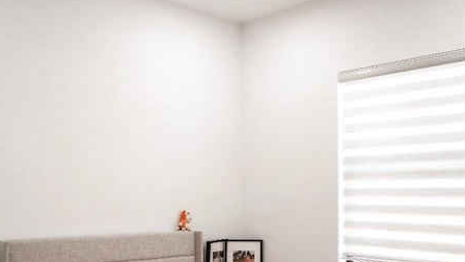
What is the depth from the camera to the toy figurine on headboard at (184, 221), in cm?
412.9
